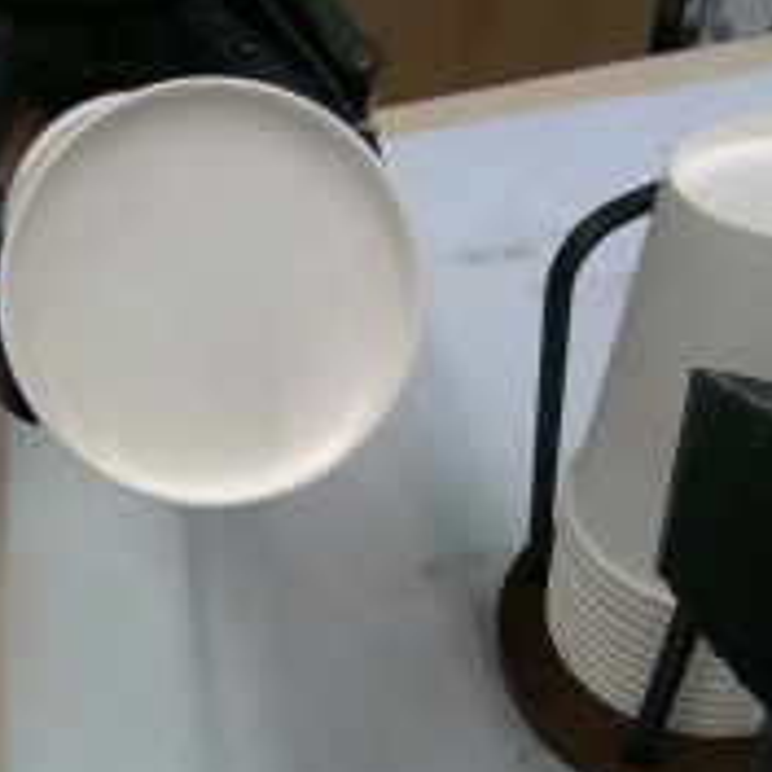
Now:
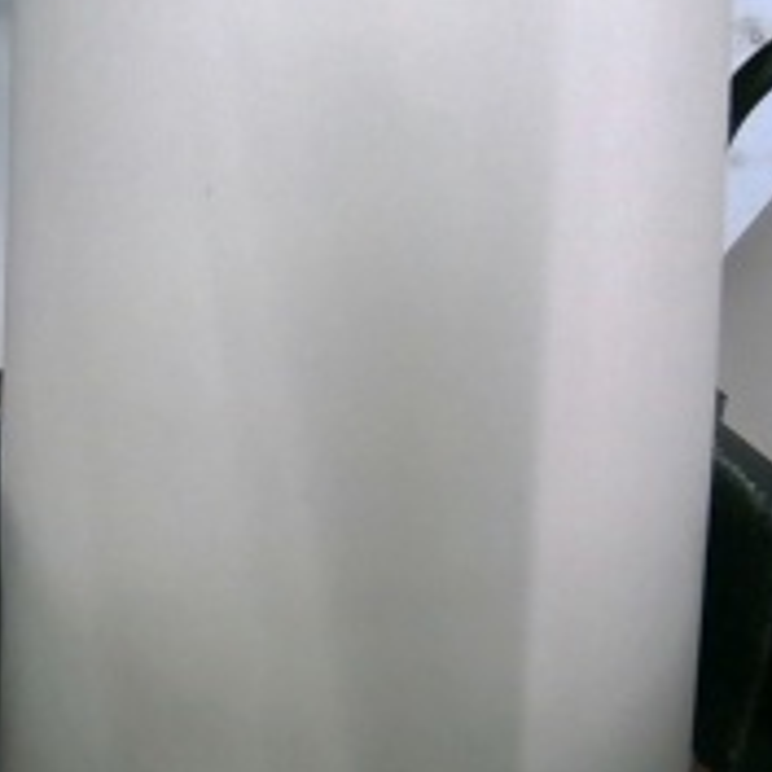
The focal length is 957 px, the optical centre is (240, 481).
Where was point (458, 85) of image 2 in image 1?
[279, 189]
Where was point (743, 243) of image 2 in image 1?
[609, 382]
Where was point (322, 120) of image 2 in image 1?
[201, 217]
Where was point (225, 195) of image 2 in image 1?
[148, 266]
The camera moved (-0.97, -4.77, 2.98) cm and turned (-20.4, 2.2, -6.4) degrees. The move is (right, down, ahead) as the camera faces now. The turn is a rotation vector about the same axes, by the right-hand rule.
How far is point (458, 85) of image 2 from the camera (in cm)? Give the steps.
Same point in image 1: (279, 189)
Lens distortion: small
With the camera's turn undone = (279, 189) rotated by (20.4, -2.2, 6.4) degrees = (307, -242)
Shift in y = -242 - 85 = -327 px
Pixels from centre = -242 - 481 = -723 px
Depth = (focal length * move down - pixels from centre * move ahead) / shift = (957 * (-4.77) - (-723) * 2.98) / (-327) = (-4564.89 - (-2154.54)) / (-327) = -2410.35 / (-327) = 7.4 cm
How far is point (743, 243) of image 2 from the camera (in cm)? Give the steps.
Same point in image 1: (609, 382)
Lens distortion: small
With the camera's turn undone = (609, 382) rotated by (20.4, -2.2, 6.4) degrees = (631, 59)
Shift in y = 59 - 243 = -184 px
Pixels from centre = 59 - 481 = -422 px
Depth = (focal length * move down - pixels from centre * move ahead) / shift = (957 * (-4.77) - (-422) * 2.98) / (-184) = (-4564.89 - (-1257.56)) / (-184) = -3307.33 / (-184) = 18.0 cm
